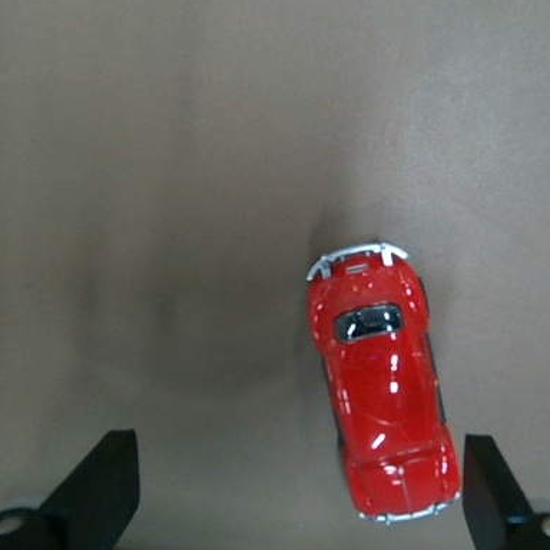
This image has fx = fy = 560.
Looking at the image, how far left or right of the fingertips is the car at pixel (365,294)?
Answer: right by 0.8 inches
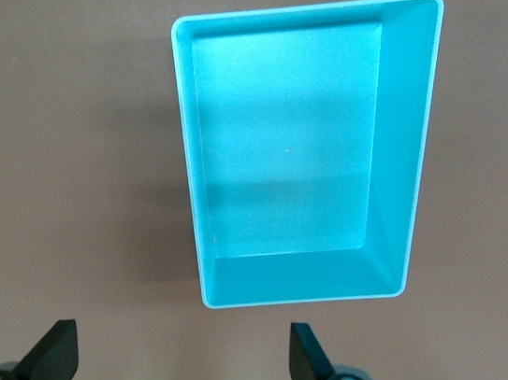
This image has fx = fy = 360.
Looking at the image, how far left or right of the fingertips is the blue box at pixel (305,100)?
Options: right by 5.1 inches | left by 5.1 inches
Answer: right by 5.1 inches
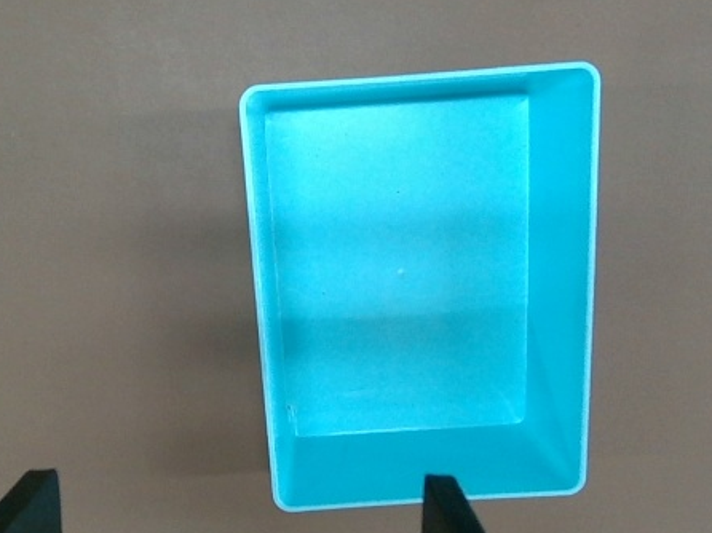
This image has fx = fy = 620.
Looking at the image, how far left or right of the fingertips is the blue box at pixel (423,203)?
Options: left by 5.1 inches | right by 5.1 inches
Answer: right by 5.1 inches
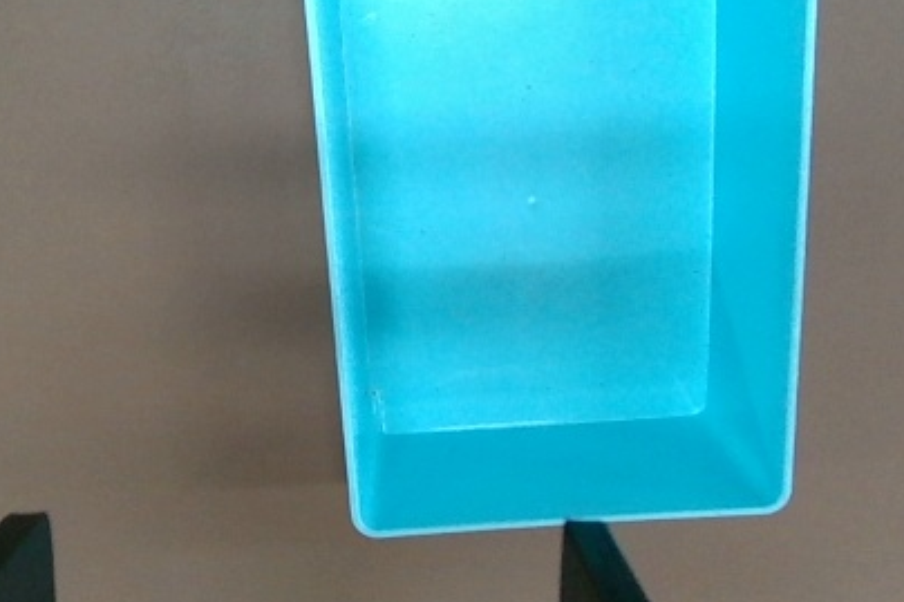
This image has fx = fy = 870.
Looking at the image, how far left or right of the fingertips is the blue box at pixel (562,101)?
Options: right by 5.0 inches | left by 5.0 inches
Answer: right by 5.0 inches
